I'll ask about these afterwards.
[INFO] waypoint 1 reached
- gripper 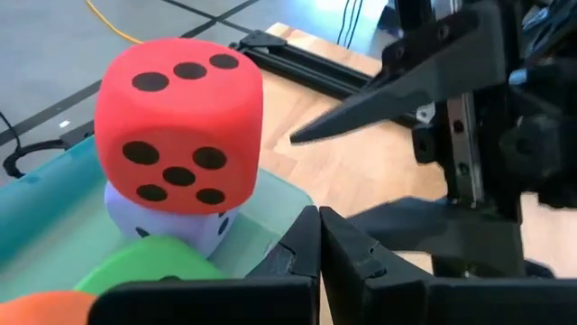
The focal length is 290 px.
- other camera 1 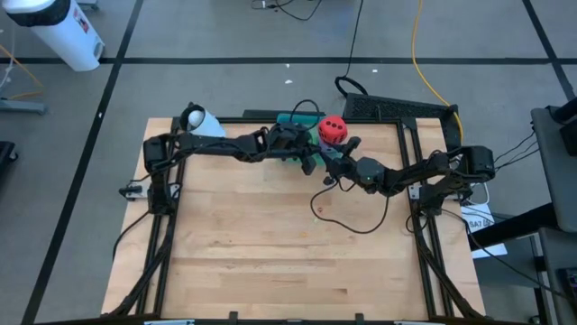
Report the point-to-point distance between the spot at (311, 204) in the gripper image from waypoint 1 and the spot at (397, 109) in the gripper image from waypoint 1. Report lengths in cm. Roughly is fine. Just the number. 17
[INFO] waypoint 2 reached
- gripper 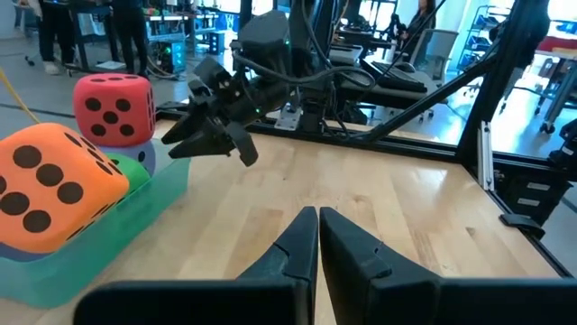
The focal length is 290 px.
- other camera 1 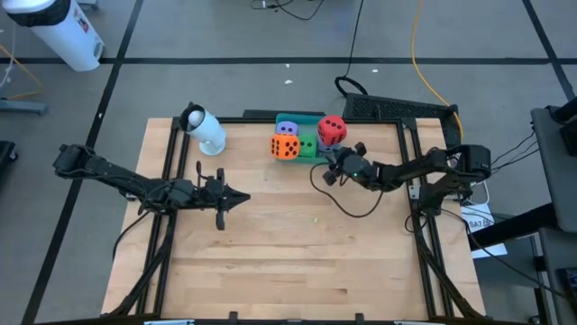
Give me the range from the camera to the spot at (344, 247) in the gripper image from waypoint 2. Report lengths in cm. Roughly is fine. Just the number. 7
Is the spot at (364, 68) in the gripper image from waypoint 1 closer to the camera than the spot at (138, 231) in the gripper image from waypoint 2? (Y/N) N
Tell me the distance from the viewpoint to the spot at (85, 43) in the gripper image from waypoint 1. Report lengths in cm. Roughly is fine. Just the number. 164
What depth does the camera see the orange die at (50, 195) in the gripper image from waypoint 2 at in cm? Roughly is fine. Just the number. 23
